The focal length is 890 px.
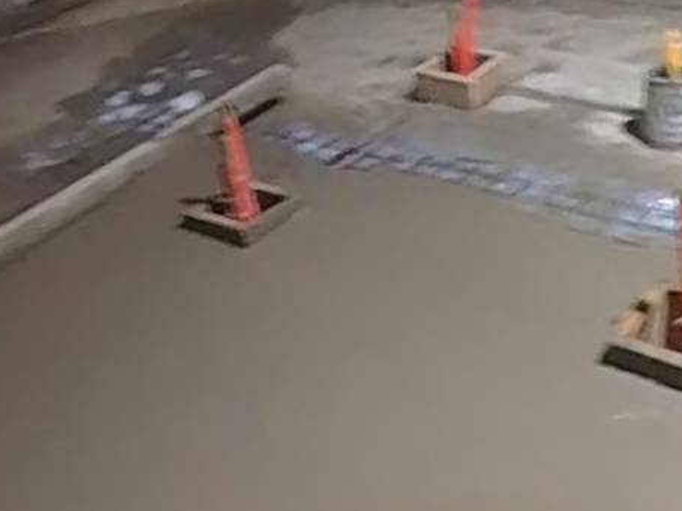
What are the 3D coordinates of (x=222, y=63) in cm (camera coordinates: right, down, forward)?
(-27.3, -44.1, 204.9)

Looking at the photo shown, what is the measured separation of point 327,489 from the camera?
1342 mm

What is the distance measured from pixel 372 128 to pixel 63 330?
0.795 meters

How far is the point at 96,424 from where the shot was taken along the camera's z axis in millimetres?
1449

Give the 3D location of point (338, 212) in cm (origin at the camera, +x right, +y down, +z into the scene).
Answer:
(-0.5, -7.1, 146.8)

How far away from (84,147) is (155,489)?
0.671 metres

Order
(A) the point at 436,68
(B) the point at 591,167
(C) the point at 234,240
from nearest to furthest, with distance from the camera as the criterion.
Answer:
(C) the point at 234,240 < (B) the point at 591,167 < (A) the point at 436,68

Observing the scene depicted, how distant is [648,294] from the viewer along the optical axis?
44.23 inches

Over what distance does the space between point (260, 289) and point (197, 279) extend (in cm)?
10.9

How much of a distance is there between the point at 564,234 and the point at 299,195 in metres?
0.427

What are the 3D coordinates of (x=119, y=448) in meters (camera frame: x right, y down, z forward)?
(-0.361, 0.315, 1.448)

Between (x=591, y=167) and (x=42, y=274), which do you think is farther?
(x=591, y=167)

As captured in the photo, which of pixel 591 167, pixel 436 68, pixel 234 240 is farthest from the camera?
pixel 436 68

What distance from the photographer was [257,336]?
1.441 m

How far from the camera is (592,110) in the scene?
1.829m

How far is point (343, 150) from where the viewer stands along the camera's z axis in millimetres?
1737

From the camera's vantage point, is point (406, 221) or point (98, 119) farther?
point (98, 119)

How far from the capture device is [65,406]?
1.434 meters

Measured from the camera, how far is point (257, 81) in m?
1.849

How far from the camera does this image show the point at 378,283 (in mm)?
1442

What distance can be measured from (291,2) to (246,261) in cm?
137.5

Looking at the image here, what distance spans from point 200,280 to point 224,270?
0.053 meters

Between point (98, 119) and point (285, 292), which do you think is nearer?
point (285, 292)
